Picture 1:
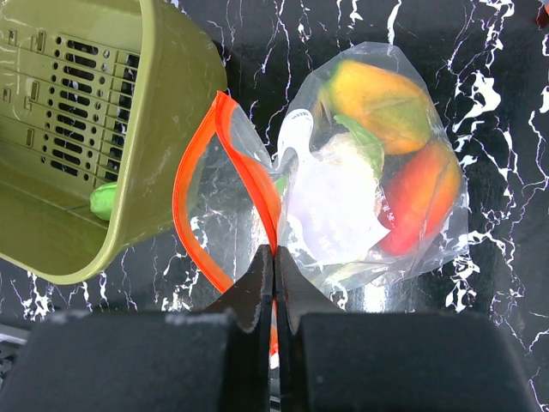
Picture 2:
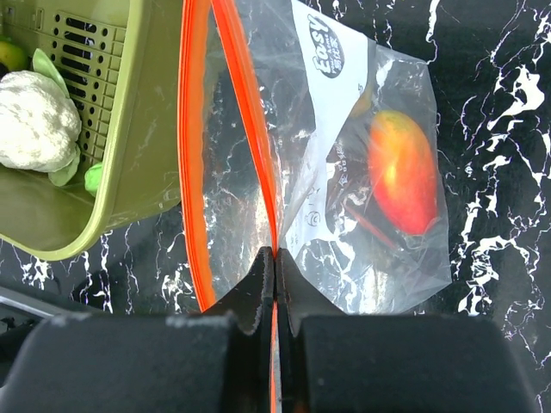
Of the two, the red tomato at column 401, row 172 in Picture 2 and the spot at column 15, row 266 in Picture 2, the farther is the spot at column 15, row 266 in Picture 2.
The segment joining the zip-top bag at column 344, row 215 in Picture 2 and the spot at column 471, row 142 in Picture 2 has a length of 0.138m.
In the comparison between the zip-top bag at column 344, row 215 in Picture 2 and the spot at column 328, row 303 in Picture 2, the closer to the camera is the spot at column 328, row 303 in Picture 2.
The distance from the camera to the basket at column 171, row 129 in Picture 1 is 0.284m.
